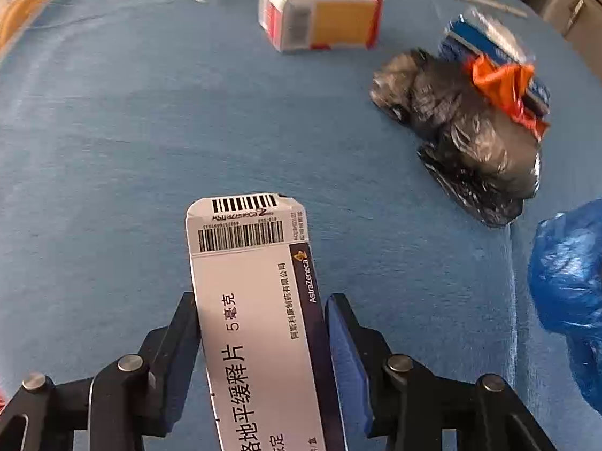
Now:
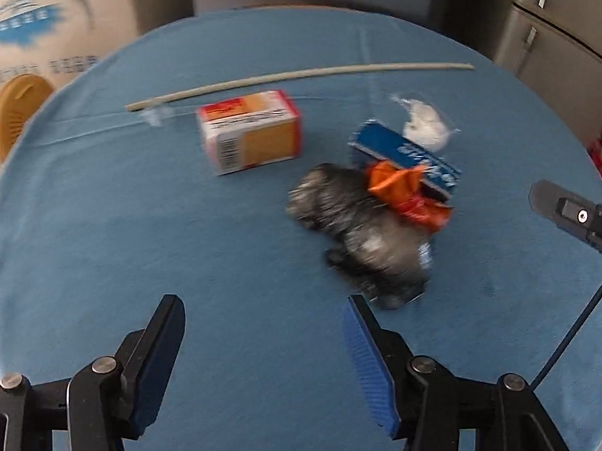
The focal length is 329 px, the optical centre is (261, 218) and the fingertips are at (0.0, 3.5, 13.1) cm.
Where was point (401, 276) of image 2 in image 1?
[512, 185]
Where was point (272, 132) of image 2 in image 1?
[350, 10]
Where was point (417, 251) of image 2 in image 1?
[534, 157]
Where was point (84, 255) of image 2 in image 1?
[100, 135]
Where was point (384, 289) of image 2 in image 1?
[486, 202]
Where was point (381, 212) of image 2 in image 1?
[490, 107]
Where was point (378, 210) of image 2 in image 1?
[487, 105]
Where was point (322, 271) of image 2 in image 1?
[412, 171]
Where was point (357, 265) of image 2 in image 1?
[461, 167]
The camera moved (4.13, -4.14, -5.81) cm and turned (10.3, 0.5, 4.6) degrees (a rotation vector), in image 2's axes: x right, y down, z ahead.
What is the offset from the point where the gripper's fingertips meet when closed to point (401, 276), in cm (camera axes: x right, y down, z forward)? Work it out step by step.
Match in image 1: (512, 185)
Lens distortion: too large to triangulate
Depth by eye ~ 19.8 cm
Right of the camera ~ 9.1 cm
Down from the camera ~ 3.8 cm
From the fingertips = (right, down, depth) - fingertips = (9.1, 3.8, 19.8) - (0.0, 3.5, 13.1) = (9.1, 0.3, 6.7) cm
Between the fingers? no
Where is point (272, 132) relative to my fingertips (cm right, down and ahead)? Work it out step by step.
Match in image 1: (350, 10)
Lens distortion: too large to triangulate
Depth by eye ~ 27.4 cm
Right of the camera ~ 1.0 cm
Down from the camera ~ -7.3 cm
From the fingertips = (right, down, depth) - fingertips = (1.0, -7.3, 27.4) - (0.0, 3.5, 13.1) = (1.0, -10.8, 14.3) cm
Between the fingers? no
